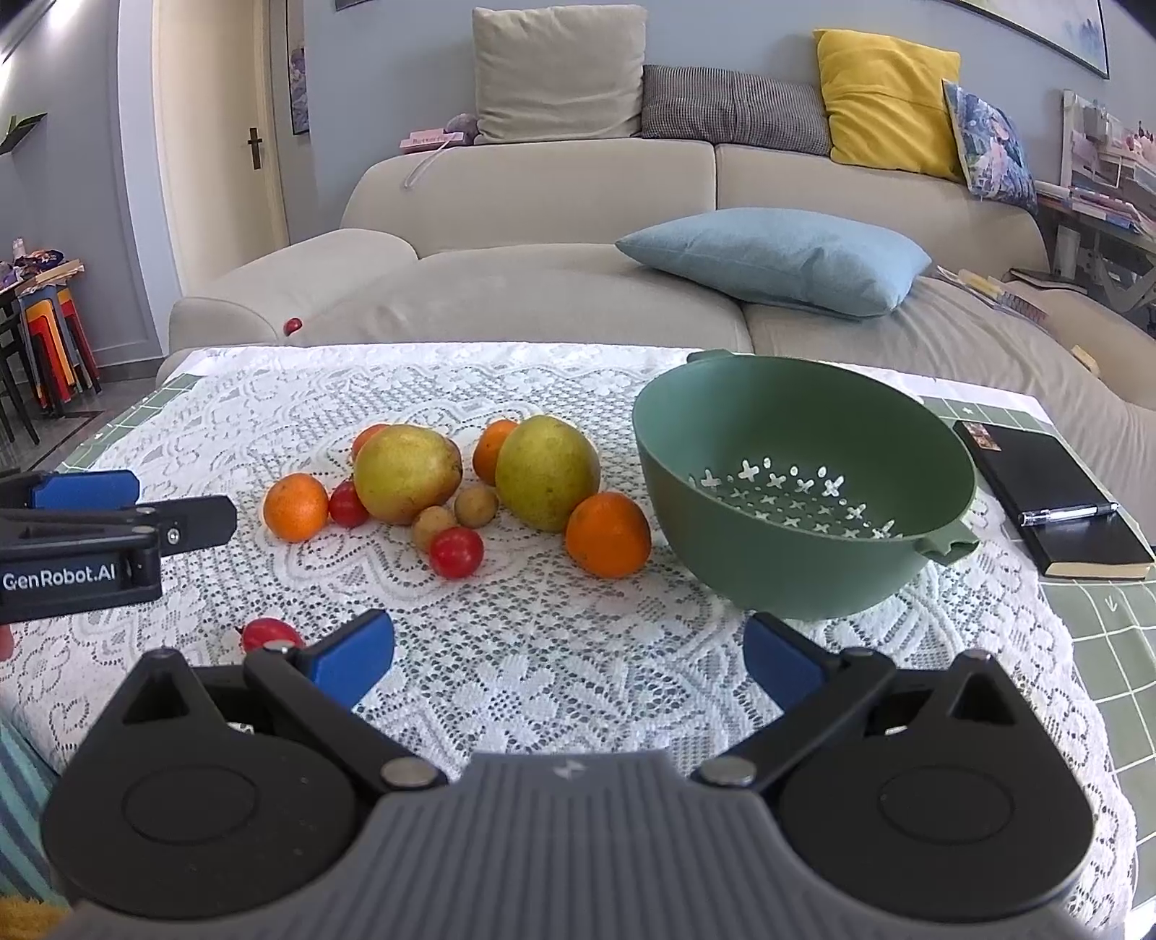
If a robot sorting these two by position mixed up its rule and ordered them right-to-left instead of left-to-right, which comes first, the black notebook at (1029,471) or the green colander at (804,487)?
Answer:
the black notebook
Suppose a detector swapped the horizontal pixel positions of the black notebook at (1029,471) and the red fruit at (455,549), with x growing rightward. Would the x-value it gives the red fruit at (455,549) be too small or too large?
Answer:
too large
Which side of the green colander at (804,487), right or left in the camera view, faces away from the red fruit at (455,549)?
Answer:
right
